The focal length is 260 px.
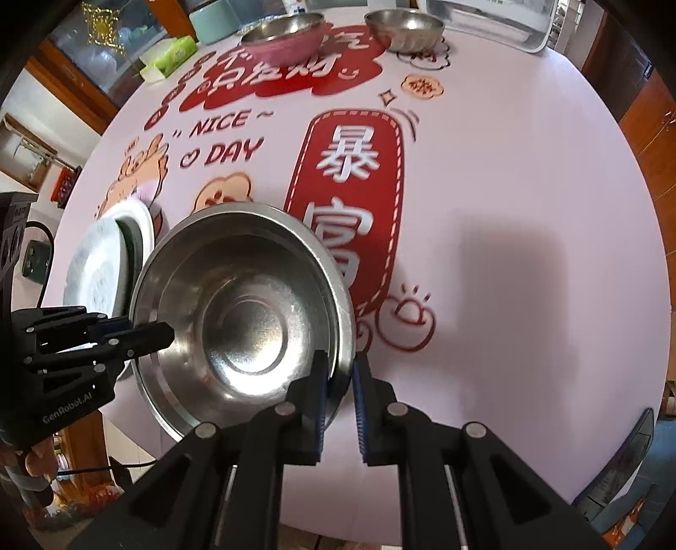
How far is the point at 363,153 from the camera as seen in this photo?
206mm

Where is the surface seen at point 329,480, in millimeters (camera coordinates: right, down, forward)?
(-7, 143, 158)

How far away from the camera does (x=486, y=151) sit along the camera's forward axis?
0.191m

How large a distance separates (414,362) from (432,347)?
1.7 centimetres

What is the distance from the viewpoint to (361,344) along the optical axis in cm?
17.5

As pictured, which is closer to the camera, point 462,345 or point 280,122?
point 462,345

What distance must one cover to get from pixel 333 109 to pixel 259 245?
18.4cm

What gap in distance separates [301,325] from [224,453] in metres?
0.104

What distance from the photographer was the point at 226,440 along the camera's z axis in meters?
0.067

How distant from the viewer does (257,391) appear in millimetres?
160

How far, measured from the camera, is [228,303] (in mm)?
172

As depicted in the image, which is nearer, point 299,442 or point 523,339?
point 299,442

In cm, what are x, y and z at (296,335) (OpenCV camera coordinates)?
(-2.7, 2.8, 16.3)

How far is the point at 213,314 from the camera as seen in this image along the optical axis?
171 millimetres

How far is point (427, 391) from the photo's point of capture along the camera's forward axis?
0.162m

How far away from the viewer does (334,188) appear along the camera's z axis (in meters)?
0.202

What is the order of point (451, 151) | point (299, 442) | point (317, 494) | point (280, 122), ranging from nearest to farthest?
point (299, 442), point (317, 494), point (451, 151), point (280, 122)

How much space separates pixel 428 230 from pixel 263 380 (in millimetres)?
161

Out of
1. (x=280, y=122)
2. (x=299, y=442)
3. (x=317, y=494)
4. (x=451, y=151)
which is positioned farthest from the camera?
(x=280, y=122)

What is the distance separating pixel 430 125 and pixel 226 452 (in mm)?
283

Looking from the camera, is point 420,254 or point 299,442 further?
point 420,254

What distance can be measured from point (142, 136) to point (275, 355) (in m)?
0.449

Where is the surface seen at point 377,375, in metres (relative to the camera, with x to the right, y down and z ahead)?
(0.027, 0.057, 0.170)
